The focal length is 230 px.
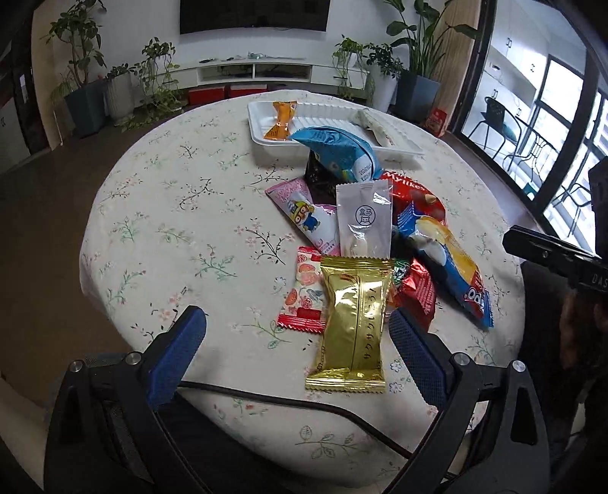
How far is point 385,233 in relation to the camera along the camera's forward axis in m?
0.167

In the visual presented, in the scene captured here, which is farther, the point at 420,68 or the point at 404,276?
the point at 420,68

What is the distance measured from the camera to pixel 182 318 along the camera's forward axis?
0.094 m

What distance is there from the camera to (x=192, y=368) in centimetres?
12.7

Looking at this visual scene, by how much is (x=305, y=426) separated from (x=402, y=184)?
23.1 centimetres

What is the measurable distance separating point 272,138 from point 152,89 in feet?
6.310

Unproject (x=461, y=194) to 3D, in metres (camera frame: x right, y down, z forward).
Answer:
(0.264, -0.079, 0.304)

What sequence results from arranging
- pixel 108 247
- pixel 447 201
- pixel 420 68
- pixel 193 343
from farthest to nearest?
1. pixel 420 68
2. pixel 447 201
3. pixel 108 247
4. pixel 193 343

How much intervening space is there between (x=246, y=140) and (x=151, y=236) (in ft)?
0.701

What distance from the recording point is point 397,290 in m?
0.147

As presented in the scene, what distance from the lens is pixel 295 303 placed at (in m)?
0.162

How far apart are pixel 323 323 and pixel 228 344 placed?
0.067 metres

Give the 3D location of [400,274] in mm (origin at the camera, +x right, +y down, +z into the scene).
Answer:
(82, 24, 172)

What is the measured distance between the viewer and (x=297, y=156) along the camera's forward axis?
0.988ft

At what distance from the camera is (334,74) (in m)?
1.633

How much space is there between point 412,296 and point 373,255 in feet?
0.136

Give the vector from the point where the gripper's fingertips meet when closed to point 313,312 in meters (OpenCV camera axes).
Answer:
(0.012, 0.013, 0.028)

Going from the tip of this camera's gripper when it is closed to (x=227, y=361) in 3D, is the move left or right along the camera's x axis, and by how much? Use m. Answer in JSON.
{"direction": "left", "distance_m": 0.045}

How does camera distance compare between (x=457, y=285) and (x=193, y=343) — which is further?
(x=457, y=285)

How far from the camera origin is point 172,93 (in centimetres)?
148.0

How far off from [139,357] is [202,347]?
0.273 feet

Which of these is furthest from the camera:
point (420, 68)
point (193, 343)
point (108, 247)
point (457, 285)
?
point (420, 68)

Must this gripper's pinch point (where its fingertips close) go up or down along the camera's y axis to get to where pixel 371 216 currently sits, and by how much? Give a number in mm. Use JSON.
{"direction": "up", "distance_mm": 56}

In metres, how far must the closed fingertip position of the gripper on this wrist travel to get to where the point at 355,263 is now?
0.048

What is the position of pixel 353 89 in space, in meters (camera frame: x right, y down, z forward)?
(0.525, -1.417, 1.769)

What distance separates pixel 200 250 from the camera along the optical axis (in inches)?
7.63

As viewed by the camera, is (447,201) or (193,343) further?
(447,201)
